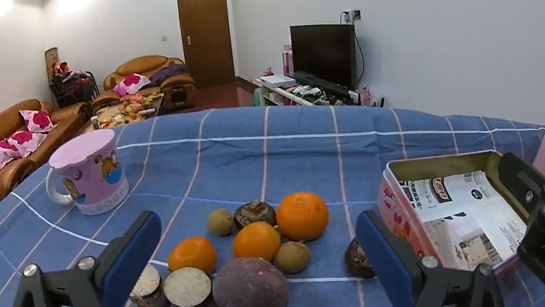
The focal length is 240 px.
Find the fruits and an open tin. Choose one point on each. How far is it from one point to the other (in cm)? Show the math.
Fruits: pixel (248, 251), depth ≈ 16.8 cm
Open tin: pixel (452, 217), depth ≈ 18.1 cm
Difference across the image ≈ 21.8 cm
Depth difference = 18.1 - 16.8 = 1.3 cm
Total distance = √(difference across the image² + depth difference²) = √(21.8² + 1.3²) = 21.8 cm
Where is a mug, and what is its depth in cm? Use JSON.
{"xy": [89, 176], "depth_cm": 22.2}
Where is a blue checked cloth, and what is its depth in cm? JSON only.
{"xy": [302, 151], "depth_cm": 28.1}
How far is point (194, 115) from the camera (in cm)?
34.2
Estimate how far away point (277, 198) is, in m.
0.25
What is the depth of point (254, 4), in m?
2.88
